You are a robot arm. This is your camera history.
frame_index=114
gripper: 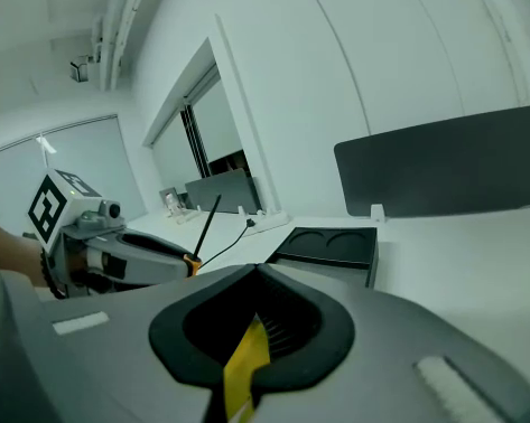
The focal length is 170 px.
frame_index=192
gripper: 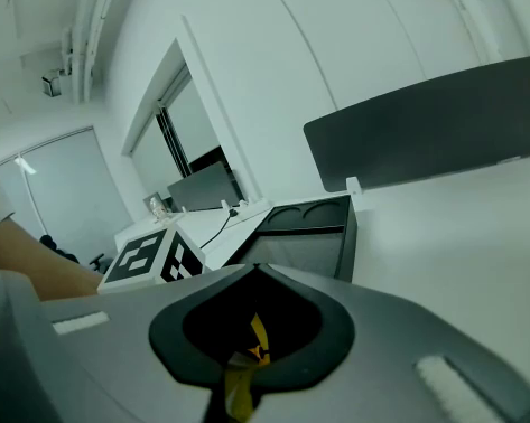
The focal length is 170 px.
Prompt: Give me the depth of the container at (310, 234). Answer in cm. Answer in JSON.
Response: {"answer_cm": 31.8}

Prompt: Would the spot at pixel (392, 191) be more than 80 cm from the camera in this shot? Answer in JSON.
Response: {"answer": false}

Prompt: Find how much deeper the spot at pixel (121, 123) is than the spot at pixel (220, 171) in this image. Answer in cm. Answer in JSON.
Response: {"answer_cm": 75.2}

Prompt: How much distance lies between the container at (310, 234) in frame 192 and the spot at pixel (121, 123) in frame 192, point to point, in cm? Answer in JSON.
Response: {"answer_cm": 252.0}

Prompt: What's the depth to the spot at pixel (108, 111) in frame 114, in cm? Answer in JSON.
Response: {"answer_cm": 166.0}

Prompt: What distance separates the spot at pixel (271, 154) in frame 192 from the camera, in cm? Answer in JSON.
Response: {"answer_cm": 69.8}

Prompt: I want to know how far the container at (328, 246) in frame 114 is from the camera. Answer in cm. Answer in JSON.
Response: {"answer_cm": 34.3}

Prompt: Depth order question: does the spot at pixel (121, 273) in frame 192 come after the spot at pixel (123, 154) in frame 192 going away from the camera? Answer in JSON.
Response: {"answer": false}

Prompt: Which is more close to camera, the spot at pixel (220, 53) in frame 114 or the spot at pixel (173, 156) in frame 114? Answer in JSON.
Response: {"answer": "spot at pixel (220, 53) in frame 114"}

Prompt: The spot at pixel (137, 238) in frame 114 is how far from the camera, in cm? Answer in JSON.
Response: {"answer_cm": 17.8}

